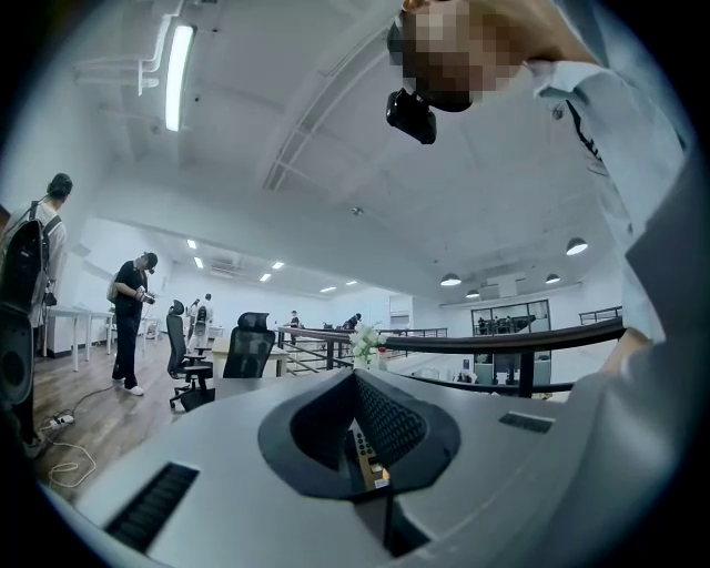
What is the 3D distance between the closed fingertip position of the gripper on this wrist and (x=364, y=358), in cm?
65.4

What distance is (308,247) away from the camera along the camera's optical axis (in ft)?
9.909

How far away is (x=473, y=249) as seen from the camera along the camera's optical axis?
4695mm

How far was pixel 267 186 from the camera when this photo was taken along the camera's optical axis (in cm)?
247.3

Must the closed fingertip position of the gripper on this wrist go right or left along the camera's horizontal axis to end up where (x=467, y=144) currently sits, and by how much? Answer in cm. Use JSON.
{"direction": "right", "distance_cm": 167.1}

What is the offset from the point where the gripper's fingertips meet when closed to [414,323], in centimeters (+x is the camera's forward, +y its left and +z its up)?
(476.3, -179.7, -116.6)

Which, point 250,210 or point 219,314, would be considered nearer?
point 250,210

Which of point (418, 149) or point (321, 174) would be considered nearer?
point (418, 149)

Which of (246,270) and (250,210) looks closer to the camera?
(250,210)

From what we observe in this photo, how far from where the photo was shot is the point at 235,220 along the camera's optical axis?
219.7cm

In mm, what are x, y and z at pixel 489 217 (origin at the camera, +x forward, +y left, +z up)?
(3252, -3253, 1587)

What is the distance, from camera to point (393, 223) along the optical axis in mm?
3890

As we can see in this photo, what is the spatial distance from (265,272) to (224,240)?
3.176 metres

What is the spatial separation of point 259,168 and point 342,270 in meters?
2.399

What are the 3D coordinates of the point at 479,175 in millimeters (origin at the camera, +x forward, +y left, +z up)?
(2272, -2227, 1929)

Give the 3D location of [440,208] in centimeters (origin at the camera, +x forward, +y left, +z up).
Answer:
(322.8, -186.5, 164.5)

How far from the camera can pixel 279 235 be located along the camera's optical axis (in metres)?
2.665

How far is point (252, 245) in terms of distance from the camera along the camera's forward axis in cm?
236.3

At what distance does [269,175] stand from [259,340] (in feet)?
8.260

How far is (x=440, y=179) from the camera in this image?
8.238ft

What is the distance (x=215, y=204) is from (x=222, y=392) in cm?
272.1

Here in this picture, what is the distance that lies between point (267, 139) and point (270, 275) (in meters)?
3.947

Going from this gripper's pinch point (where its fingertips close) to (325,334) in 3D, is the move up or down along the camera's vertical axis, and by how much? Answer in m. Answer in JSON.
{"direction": "down", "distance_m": 0.428}

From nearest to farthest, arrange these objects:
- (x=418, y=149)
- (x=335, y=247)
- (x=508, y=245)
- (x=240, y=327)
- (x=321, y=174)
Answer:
(x=240, y=327) < (x=418, y=149) < (x=321, y=174) < (x=335, y=247) < (x=508, y=245)

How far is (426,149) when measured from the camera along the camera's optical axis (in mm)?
1994

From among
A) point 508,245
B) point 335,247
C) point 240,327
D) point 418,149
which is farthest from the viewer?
point 508,245

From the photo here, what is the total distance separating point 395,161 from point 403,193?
2.473 ft
